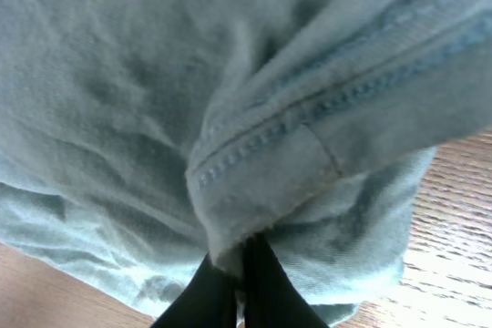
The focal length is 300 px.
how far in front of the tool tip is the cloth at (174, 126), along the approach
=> 0.043 m
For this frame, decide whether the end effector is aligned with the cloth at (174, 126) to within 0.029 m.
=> no
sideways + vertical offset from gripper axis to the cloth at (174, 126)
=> left 0.027 m, then up 0.035 m
